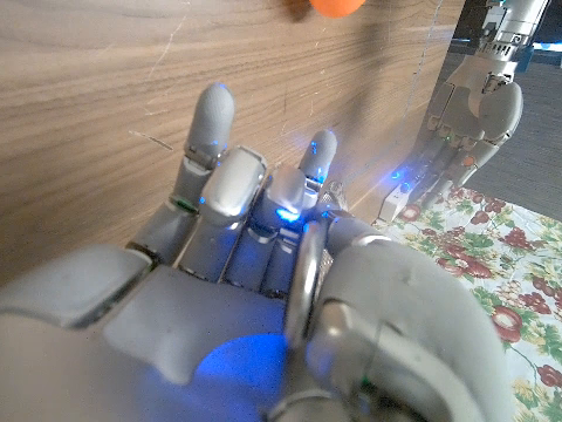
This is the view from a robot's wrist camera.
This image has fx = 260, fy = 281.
Can you measure point x=20, y=136 to point x=25, y=261? (Unit: centimeters) Reply in plain English.
Answer:
distance from point x=20, y=136 to point x=25, y=261 is roughly 8 cm
Estimate how far from the lens point x=25, y=261 is. (Unit: centimeters) Reply in plain English.
Answer:
The range from the camera to point x=25, y=261 is 17 cm.
How far from the camera would you say point x=66, y=122 is? (Unit: centimeters) Reply in plain English.
Answer:
The distance from the camera to point x=66, y=122 is 16 cm.
How far away does point x=175, y=79 sit from the point where this was shot? (Unit: centimeters) Reply in plain English.
Answer:
From where the picture was taken, point x=175, y=79 is about 20 cm away.
Find the distance between point x=372, y=79 and the camera. (Unit: centimeters) Reply in plain English.
Answer:
The distance between the lens and point x=372, y=79 is 47 cm.
